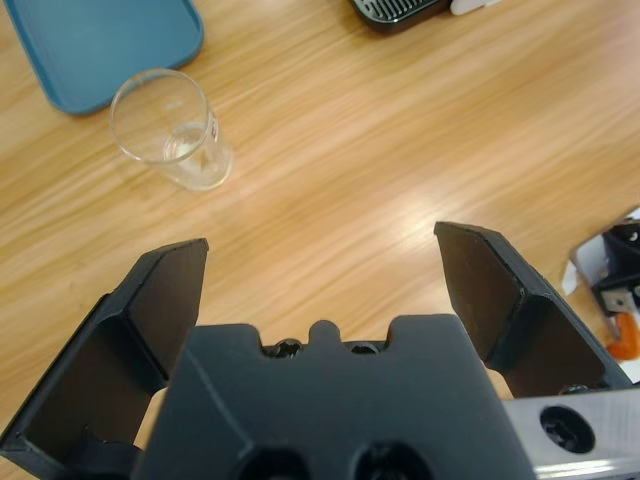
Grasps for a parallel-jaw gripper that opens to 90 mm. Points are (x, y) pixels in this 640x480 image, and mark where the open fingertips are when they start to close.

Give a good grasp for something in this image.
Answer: [[126, 163], [204, 84]]

